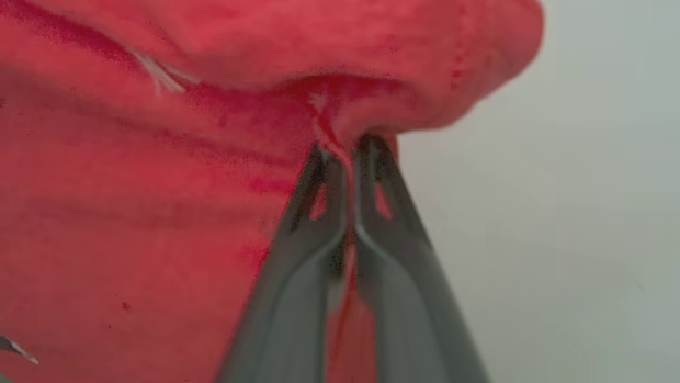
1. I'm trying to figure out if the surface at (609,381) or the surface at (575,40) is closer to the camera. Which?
That would be the surface at (575,40).
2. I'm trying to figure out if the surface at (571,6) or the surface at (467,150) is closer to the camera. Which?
That would be the surface at (571,6).
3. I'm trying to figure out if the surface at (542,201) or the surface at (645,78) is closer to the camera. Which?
That would be the surface at (645,78).
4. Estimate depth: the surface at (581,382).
Estimated at 13.6 inches.
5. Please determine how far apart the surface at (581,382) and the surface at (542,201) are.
My estimate is 5.4 inches.
